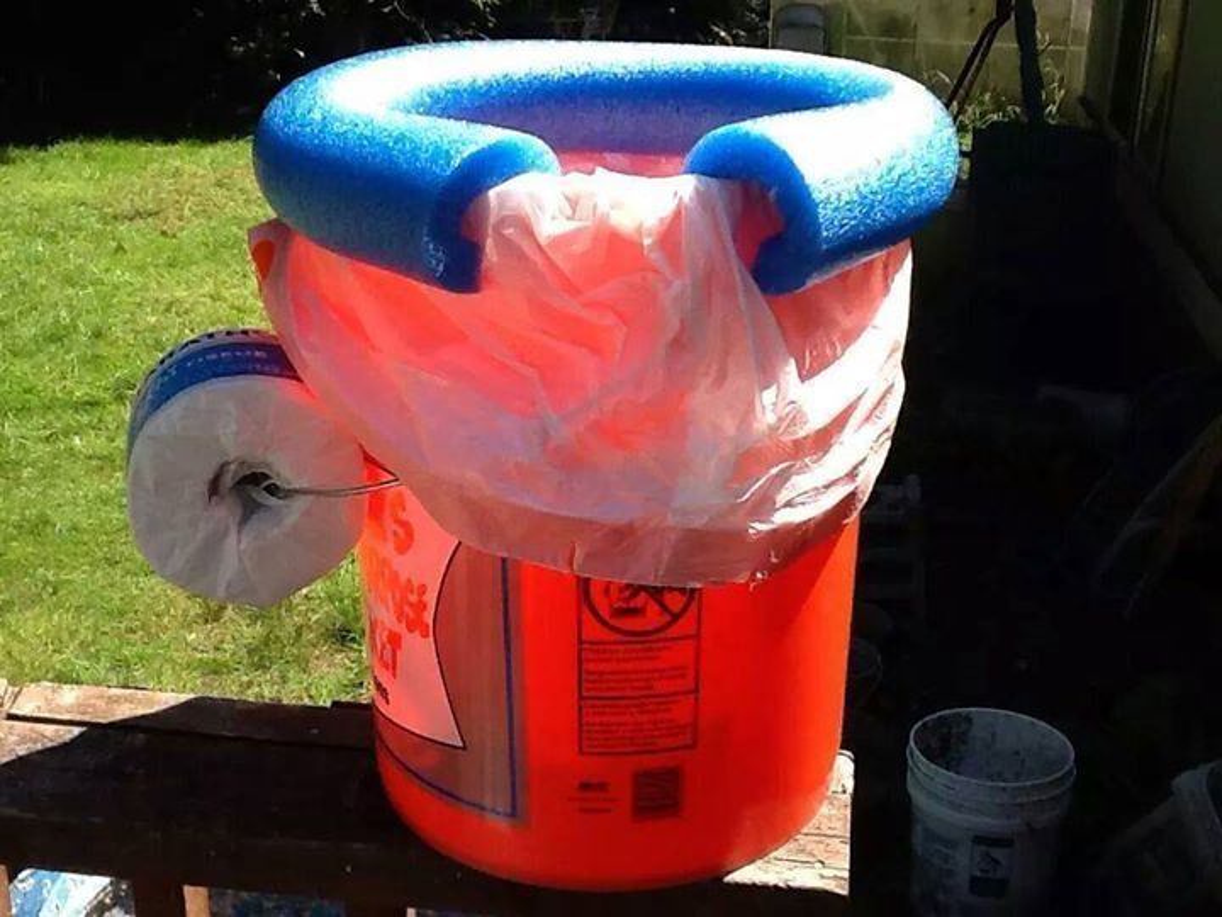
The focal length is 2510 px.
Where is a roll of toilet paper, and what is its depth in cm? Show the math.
Position in the image: (233, 466)
Edge pixels: (196, 340), (280, 598)
Size in the image = √((280 − 196)² + (598 − 340)²) = 271 px
True size ≈ 15.4 cm
Depth = focal length × true size / size in the image = 2510 × 15.4 / 271 = 142.6 cm
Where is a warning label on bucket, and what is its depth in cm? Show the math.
Position in the image: (637, 668)
Edge pixels: (637, 753), (639, 586)
Size in the image = √((639 − 637)² + (753 − 586)²) = 167 px
True size ≈ 9.2 cm
Depth = focal length × true size / size in the image = 2510 × 9.2 / 167 = 138.3 cm
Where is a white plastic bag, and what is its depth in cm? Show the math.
Position in the image: (608, 377)
Edge pixels: (277, 331), (893, 418)
Size in the image = √((893 − 277)² + (418 − 331)²) = 622 px
True size ≈ 32.4 cm
Depth = focal length × true size / size in the image = 2510 × 32.4 / 622 = 130.7 cm
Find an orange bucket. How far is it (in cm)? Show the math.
Position in the image: (598, 708)
Edge pixels: (374, 678), (839, 736)
Size in the image = √((839 − 374)² + (736 − 678)²) = 469 px
True size ≈ 26.5 cm
Depth = focal length × true size / size in the image = 2510 × 26.5 / 469 = 141.8 cm
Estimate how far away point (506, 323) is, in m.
1.290
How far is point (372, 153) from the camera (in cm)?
127.9
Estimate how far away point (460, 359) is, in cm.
131.3
